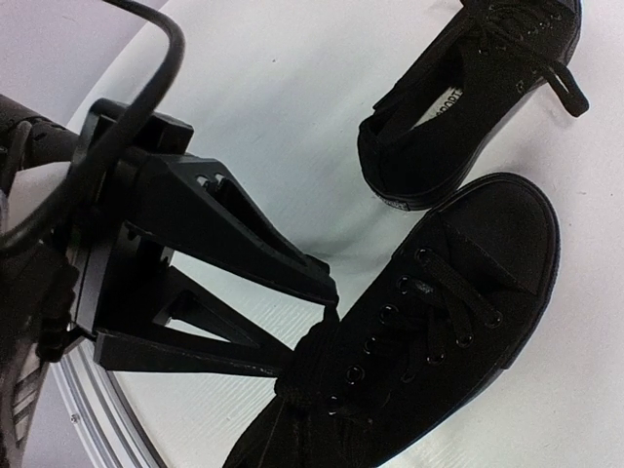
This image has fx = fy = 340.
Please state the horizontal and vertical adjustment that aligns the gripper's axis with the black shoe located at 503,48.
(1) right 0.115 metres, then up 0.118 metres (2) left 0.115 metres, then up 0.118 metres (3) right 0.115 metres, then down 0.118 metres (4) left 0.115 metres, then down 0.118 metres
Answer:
1
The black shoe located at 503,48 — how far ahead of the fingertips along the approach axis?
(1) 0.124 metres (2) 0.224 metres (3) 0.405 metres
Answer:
1
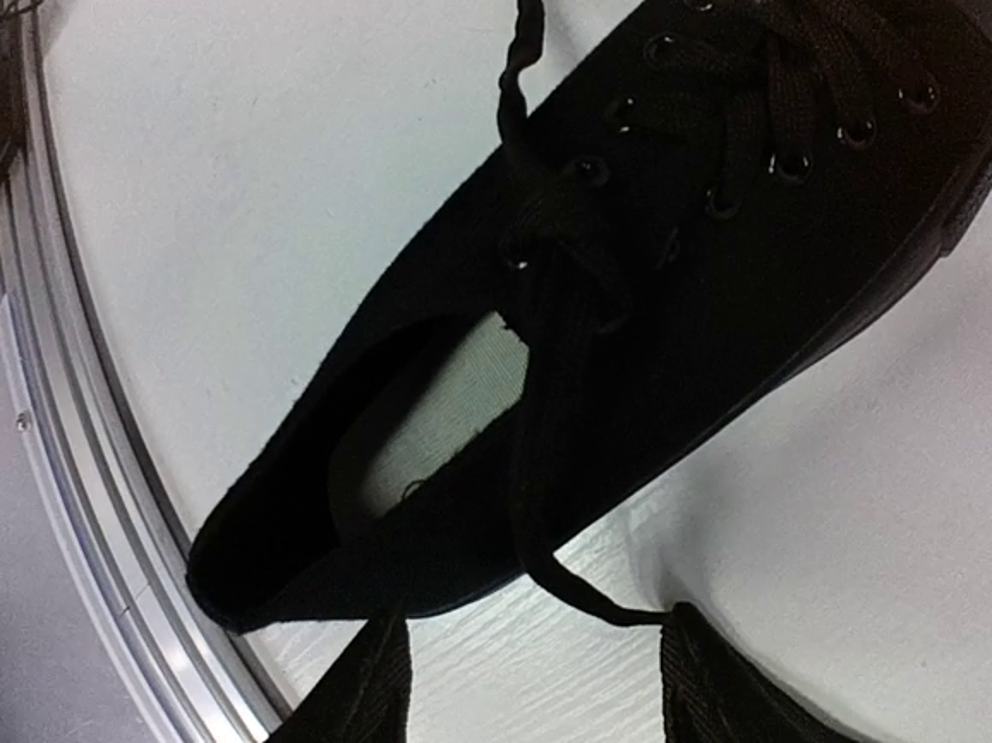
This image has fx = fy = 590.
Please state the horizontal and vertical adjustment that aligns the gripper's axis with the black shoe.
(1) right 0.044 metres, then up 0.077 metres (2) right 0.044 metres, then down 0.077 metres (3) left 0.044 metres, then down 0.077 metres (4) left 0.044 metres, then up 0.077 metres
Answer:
1
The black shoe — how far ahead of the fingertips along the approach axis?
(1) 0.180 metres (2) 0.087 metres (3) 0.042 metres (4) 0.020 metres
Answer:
3
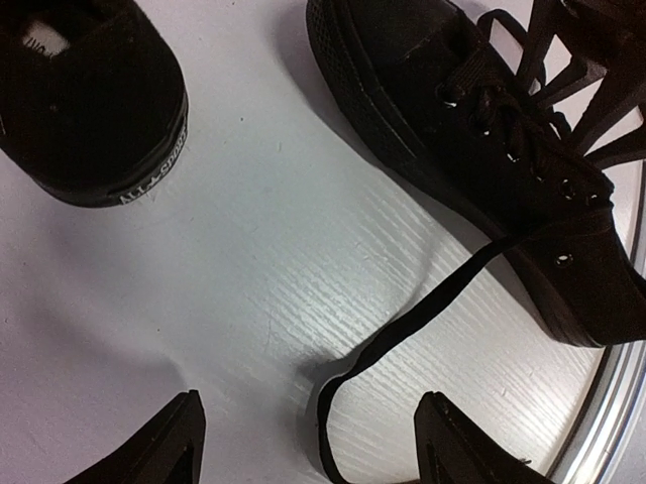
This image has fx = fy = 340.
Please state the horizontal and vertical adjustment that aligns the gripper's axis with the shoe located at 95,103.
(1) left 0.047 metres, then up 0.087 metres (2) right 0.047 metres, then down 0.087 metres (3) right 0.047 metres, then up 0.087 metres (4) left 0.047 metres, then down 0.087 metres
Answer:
1
